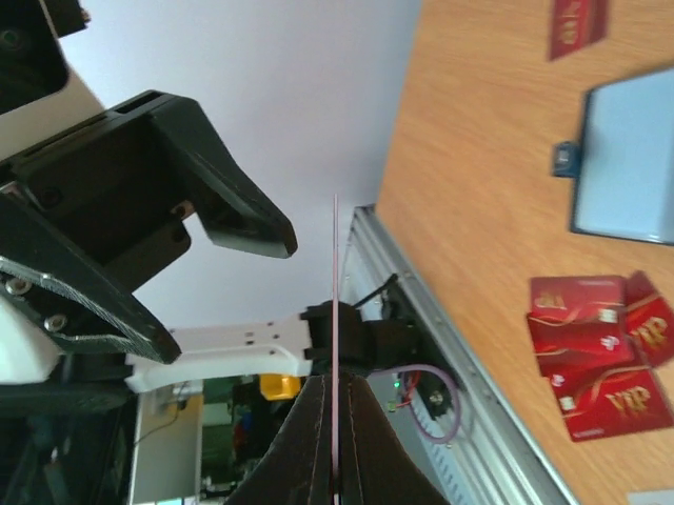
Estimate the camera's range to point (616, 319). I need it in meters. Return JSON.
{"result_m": 0.273}
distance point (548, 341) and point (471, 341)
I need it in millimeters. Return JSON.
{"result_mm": 108}
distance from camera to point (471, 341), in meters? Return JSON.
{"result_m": 0.433}
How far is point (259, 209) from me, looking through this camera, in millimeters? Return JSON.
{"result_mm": 145}
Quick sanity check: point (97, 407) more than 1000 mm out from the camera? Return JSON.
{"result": false}
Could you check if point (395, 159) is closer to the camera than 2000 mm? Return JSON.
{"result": true}
